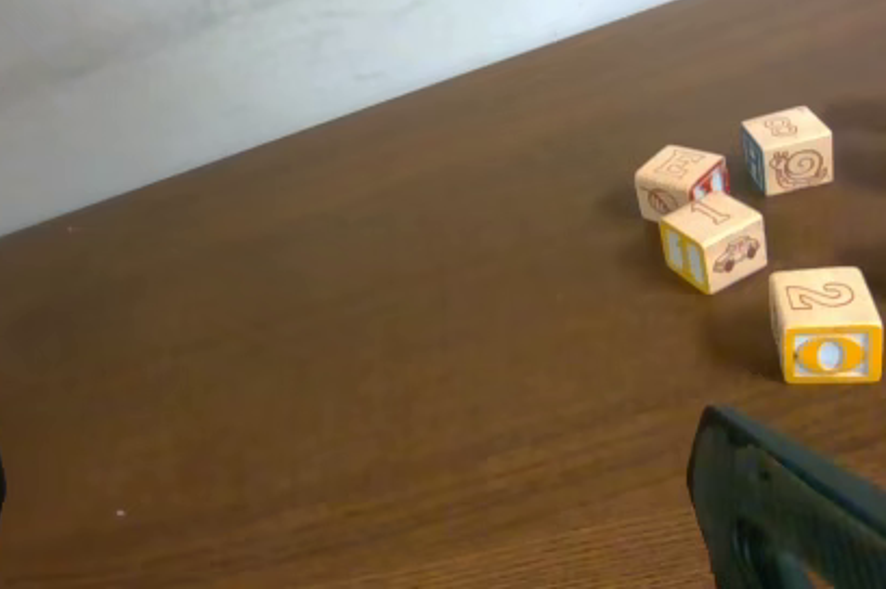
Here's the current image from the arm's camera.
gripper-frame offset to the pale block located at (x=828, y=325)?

6.6 inches right / 2.9 inches down / 5.0 inches forward.

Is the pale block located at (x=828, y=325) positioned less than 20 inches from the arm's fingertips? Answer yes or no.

Yes.

